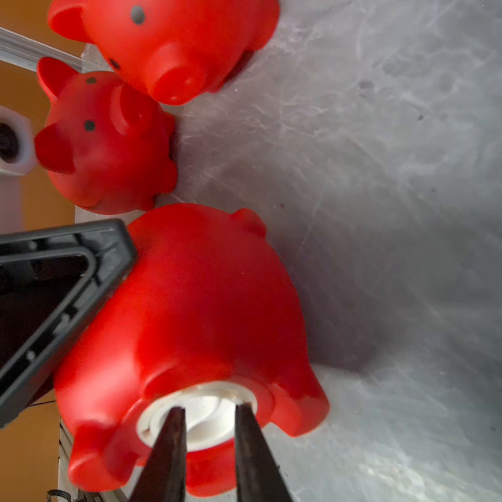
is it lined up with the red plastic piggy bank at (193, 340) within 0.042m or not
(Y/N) Y.
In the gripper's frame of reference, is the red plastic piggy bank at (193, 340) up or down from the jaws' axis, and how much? 0.024m up.
